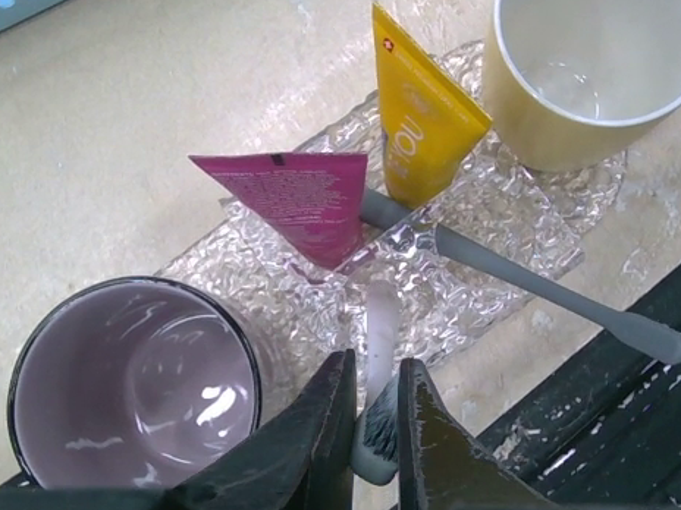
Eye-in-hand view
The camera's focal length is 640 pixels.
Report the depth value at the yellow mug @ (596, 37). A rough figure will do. Maybe 28 centimetres.
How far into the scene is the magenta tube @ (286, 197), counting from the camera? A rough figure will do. Roughly 19 centimetres.
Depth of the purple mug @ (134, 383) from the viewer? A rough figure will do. Estimated at 31 centimetres.
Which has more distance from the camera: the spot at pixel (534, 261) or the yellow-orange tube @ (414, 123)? The more distant is the spot at pixel (534, 261).
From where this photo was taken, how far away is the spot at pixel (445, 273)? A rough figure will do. Maybe 23 centimetres.
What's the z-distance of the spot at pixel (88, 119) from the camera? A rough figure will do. Roughly 34 centimetres from the viewpoint.
